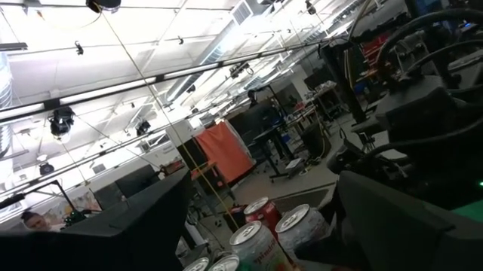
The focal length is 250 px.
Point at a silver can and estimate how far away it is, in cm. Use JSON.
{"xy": [303, 226], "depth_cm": 29.2}
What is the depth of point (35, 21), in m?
2.307
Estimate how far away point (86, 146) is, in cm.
403.9
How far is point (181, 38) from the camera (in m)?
3.724
